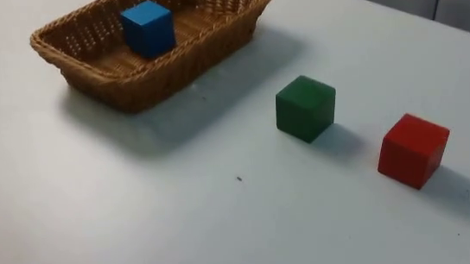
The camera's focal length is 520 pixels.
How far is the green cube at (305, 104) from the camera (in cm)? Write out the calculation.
Actual span ~ 6.7 cm
Endpoints: (292, 135), (317, 81)
Span in pixels = sqrt((317 - 292)**2 + (135 - 81)**2) = 60 px
Depth = focal length * actual span / span in pixels = 520 * 6.7 / 60 = 58.1 cm
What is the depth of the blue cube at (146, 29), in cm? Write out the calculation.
Actual span ~ 7.0 cm
Endpoints: (123, 34), (173, 24)
Span in pixels = sqrt((173 - 123)**2 + (34 - 24)**2) = 51 px
Depth = focal length * actual span / span in pixels = 520 * 7.0 / 51 = 71.4 cm
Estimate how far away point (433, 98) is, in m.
0.65
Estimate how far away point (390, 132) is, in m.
0.54
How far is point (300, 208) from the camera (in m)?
0.54
